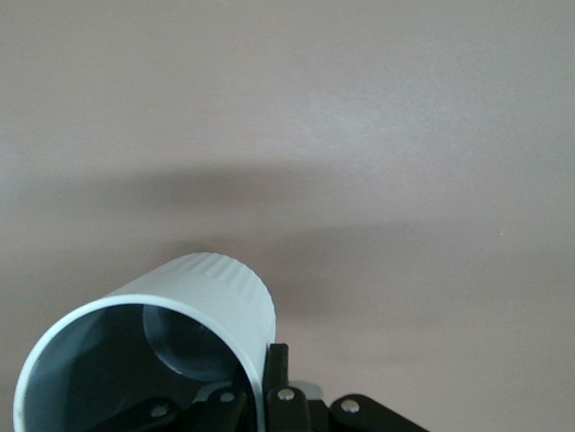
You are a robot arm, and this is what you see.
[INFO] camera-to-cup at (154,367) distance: 20.7 cm
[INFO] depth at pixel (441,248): 28.7 cm
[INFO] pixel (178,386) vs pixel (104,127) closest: pixel (178,386)
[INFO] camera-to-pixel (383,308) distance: 29.5 cm
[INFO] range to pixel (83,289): 29.6 cm
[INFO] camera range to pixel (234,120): 27.5 cm
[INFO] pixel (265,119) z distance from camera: 27.4 cm
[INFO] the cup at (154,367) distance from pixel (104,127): 17.1 cm
